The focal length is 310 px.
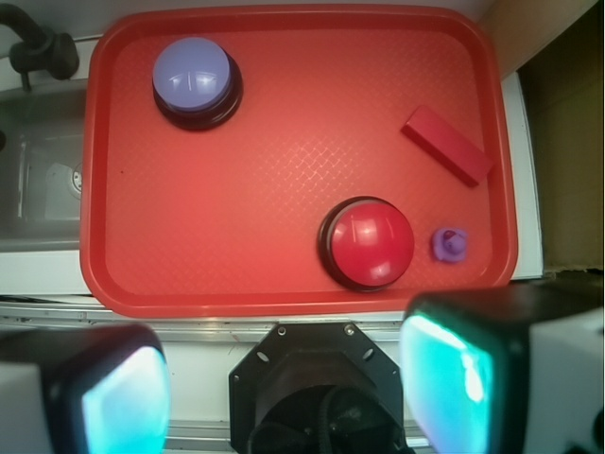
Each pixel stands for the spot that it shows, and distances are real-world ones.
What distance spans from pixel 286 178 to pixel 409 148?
12.6 cm

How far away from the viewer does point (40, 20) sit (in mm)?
286

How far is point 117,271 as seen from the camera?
0.952 feet

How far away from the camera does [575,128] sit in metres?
0.272

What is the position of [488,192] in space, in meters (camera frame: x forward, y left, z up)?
(0.303, -0.201, 0.039)

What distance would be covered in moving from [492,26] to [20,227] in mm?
528

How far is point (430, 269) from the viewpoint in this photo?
298 millimetres

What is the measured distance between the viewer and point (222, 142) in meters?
0.303

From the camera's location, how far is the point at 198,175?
0.300m

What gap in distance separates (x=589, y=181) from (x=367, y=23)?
0.266 meters

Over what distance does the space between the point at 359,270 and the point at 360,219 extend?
4.3 cm

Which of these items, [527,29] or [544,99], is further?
[544,99]

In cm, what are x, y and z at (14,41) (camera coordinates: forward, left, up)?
(29.3, 29.5, 20.6)

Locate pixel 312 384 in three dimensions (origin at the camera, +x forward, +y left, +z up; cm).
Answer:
(20.5, -1.7, -10.2)

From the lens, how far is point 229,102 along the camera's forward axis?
29.2 cm

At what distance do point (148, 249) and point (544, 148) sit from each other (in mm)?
416

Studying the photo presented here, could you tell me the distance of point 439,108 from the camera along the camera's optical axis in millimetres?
309

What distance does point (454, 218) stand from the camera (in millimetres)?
301

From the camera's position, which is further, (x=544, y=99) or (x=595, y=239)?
(x=544, y=99)

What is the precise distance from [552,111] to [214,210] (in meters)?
0.358
